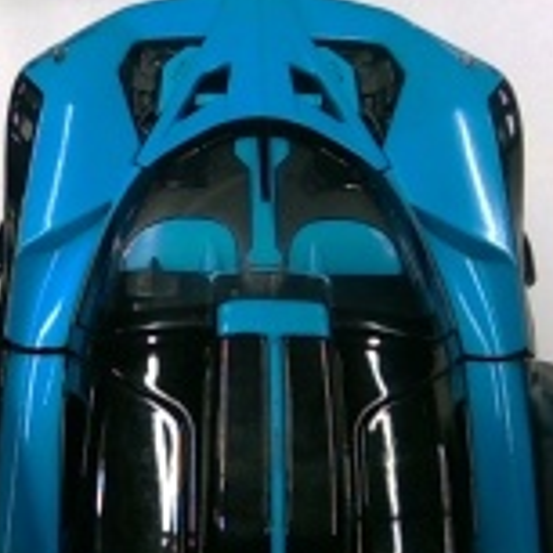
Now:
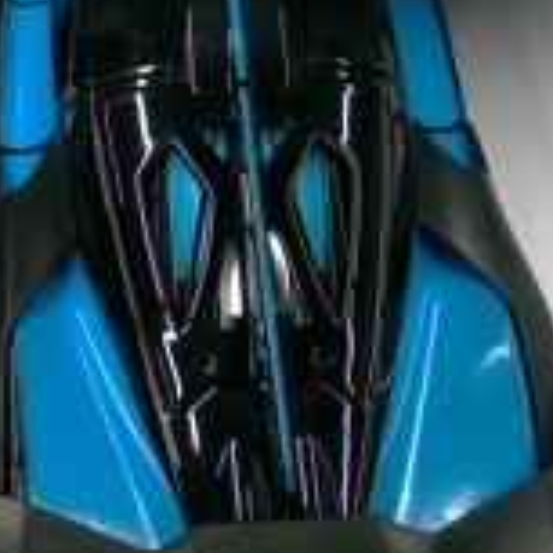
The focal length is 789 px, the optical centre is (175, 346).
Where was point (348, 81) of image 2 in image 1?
moved
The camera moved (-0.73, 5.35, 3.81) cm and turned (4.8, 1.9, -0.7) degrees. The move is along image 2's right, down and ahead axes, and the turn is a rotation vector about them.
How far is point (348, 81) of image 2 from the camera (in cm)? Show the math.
Match in image 1: it moved, so can't triangulate
Estimated depth ~ 8.6 cm
